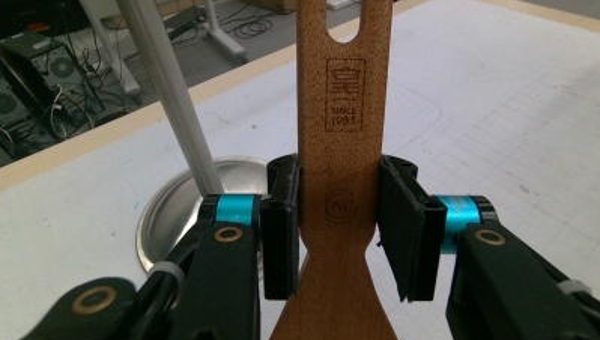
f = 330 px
The estimated depth of the wooden spatula at (340, 137) from the camera is 9.6 centimetres.
Looking at the point at (5, 137) and the pole at (164, 92), what sits nearer the lens is the pole at (164, 92).
Between the pole at (164, 92) and the wooden spatula at (340, 137), the distance is 14.4 centimetres.
